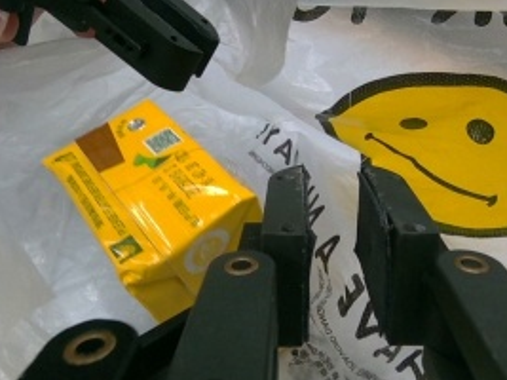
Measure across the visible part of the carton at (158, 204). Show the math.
Actual span ≈ 3.7 cm
Endpoints: (101, 242), (221, 164)
Span in pixels = √((221 - 101)² + (242 - 164)²) = 143 px
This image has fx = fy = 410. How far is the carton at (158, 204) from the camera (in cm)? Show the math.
Distance = focal length × actual span / span in pixels = 410 × 3.7 / 143 = 10.6 cm
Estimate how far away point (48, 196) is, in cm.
27.1
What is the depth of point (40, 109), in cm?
33.9
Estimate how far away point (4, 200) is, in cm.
27.3
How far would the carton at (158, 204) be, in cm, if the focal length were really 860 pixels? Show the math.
Distance = focal length × actual span / span in pixels = 860 × 3.7 / 143 = 22.3 cm
